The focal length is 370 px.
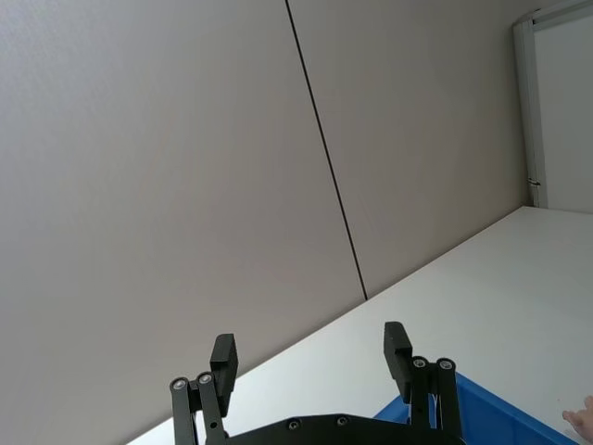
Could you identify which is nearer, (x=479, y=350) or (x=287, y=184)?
(x=479, y=350)

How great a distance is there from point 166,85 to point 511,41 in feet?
2.053

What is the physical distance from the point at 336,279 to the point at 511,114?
0.479 meters

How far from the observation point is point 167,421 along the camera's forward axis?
461 millimetres

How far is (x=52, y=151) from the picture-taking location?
1.245ft

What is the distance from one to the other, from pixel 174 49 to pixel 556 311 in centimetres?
56.6

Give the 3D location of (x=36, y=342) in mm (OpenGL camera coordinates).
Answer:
(-286, -137, -395)

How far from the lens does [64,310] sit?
404mm

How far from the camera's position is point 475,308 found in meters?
0.505

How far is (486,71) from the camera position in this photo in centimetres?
65.4

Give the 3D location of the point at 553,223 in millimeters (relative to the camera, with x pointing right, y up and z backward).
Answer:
(465, -12, -658)

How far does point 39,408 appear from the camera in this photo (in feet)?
1.326

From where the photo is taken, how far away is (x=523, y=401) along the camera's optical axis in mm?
358

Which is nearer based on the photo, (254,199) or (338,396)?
(338,396)

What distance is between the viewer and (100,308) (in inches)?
16.57

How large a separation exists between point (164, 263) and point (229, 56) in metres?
0.269

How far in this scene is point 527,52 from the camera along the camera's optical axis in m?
0.641

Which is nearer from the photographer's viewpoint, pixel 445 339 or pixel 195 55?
pixel 195 55

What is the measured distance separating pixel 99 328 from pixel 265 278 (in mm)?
212

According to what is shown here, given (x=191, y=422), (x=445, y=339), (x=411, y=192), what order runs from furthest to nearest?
(x=411, y=192)
(x=445, y=339)
(x=191, y=422)

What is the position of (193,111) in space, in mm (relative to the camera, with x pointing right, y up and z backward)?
(-127, 127, -440)

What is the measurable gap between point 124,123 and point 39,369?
0.288 meters

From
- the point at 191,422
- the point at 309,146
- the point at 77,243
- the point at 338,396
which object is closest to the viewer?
the point at 191,422
